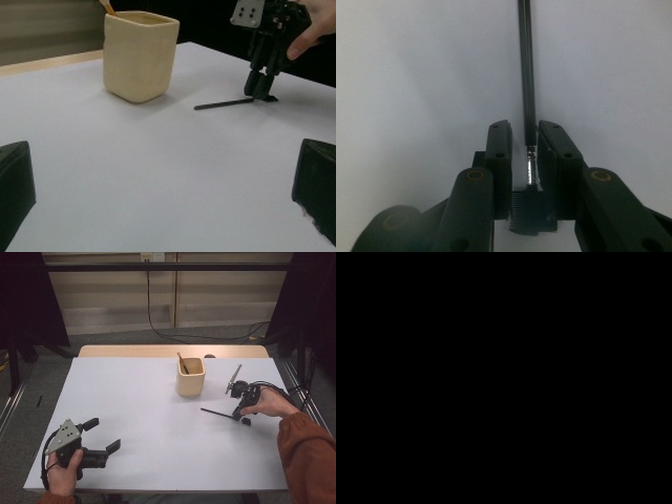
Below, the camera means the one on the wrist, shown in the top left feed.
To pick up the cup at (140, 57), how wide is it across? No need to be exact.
0.10 m.
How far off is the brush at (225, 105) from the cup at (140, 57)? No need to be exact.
0.16 m.
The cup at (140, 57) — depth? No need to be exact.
0.35 m.
